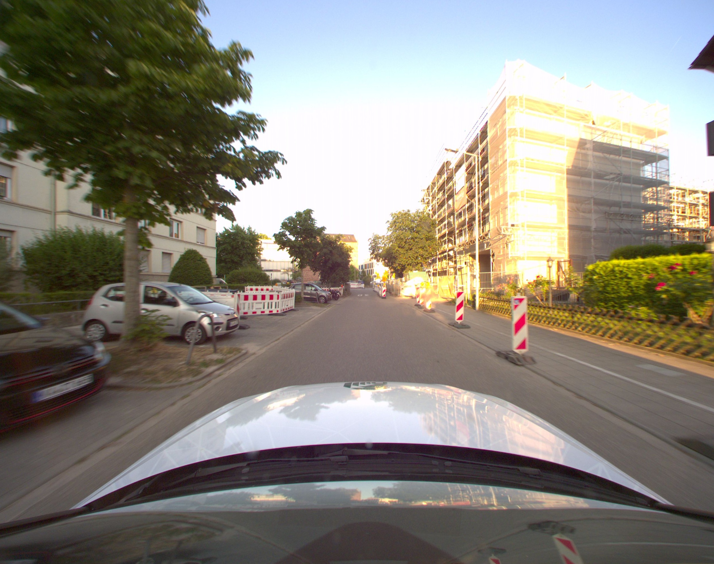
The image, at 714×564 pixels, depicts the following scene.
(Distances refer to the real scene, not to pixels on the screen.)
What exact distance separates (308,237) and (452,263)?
68.6ft

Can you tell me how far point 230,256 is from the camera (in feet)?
136

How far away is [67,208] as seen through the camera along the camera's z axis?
1428 cm

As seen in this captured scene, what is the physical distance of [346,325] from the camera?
9.71 metres

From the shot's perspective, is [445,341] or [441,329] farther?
[441,329]

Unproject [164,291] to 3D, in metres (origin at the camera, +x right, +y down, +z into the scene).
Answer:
(-5.01, 0.29, 6.79)

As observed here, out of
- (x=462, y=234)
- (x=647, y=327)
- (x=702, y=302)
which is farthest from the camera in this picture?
(x=462, y=234)

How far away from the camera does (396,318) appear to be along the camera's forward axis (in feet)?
38.5

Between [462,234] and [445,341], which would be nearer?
[445,341]

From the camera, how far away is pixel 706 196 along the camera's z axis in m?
10.6

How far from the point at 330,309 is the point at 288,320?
18.0 ft

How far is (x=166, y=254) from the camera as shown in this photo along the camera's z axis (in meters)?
22.4

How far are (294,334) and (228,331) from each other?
1.89 meters

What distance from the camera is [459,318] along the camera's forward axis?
37.8 ft

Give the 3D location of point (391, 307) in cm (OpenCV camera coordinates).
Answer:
(185, 171, 1690)

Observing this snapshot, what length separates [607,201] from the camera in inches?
758

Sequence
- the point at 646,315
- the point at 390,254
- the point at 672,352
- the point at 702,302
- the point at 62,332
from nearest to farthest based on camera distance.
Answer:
the point at 62,332 < the point at 672,352 < the point at 702,302 < the point at 646,315 < the point at 390,254

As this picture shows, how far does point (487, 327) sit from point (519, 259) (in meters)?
11.5

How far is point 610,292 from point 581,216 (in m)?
12.9

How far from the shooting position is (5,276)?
8.18 m

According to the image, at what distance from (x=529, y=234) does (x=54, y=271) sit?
23661 millimetres

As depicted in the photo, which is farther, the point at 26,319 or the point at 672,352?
the point at 672,352

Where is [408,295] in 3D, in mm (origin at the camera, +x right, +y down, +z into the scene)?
(5333, 1765, 30693)
